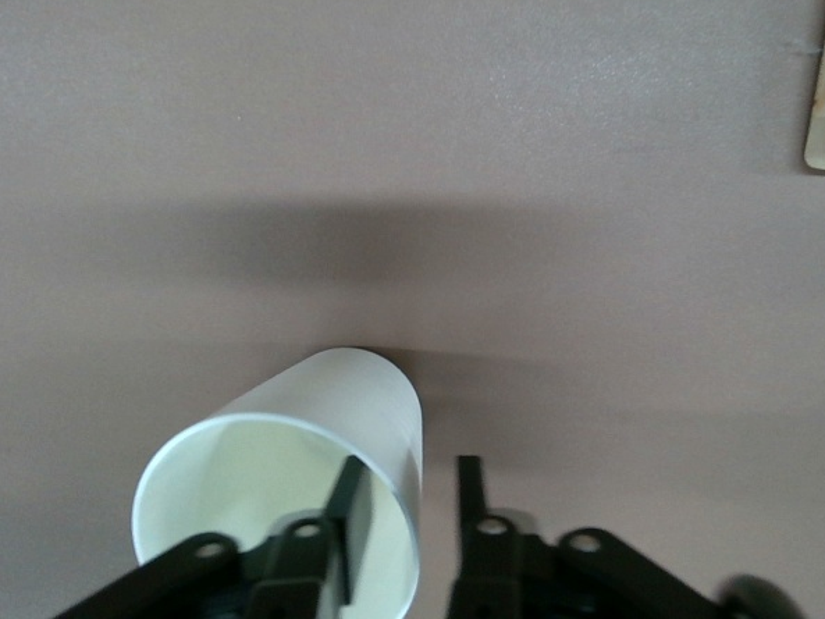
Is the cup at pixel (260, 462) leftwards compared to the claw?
yes

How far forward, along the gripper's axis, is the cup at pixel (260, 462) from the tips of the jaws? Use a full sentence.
Depth-wise, along the approach, the cup at pixel (260, 462) lies in front of the fingers by 0.028 m.

